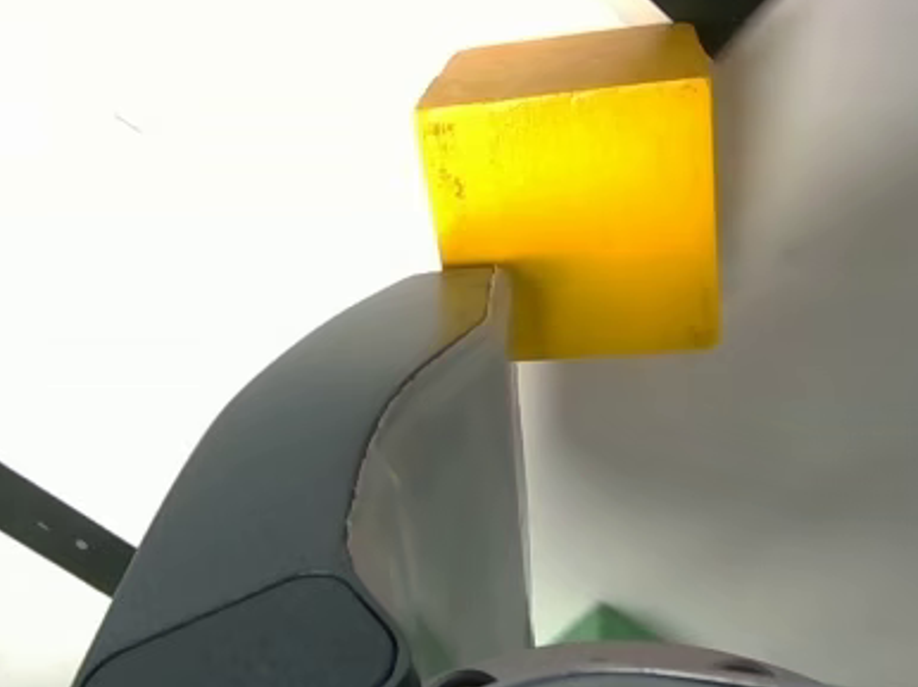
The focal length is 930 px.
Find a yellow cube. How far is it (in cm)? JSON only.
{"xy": [569, 148], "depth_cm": 12.0}
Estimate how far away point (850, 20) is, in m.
0.146
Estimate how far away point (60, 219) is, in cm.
18.0
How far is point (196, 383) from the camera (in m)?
0.195
